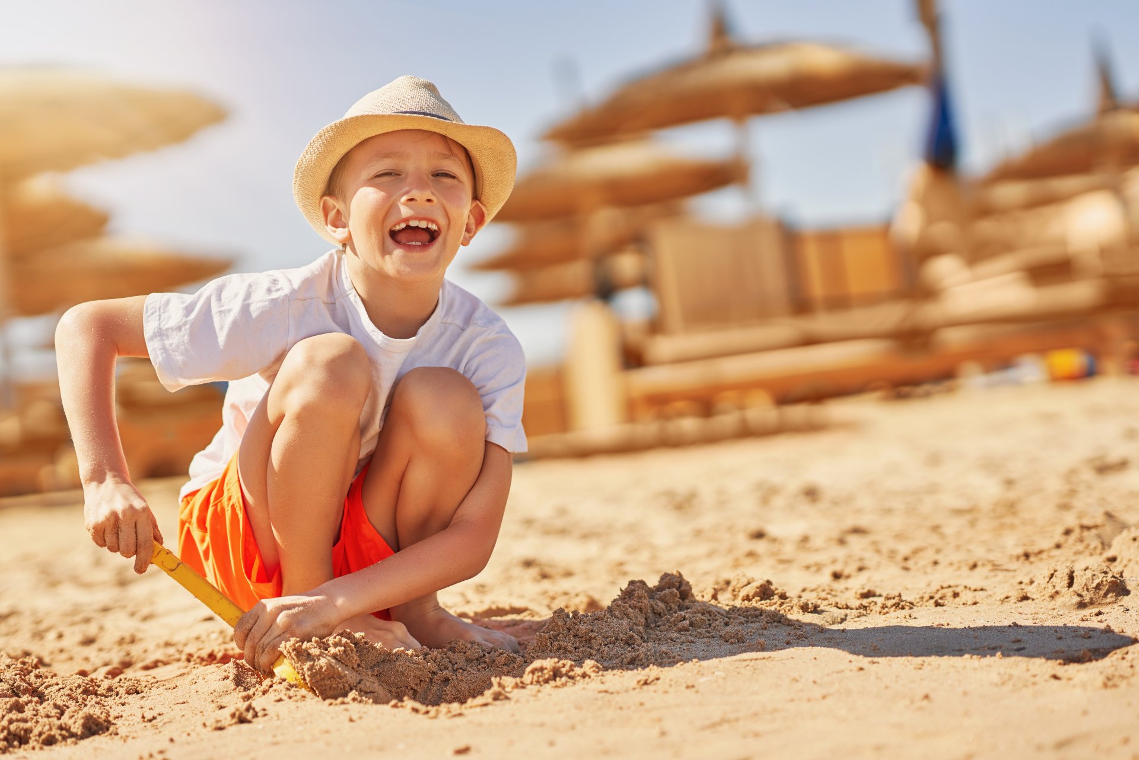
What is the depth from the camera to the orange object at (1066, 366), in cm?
627.3
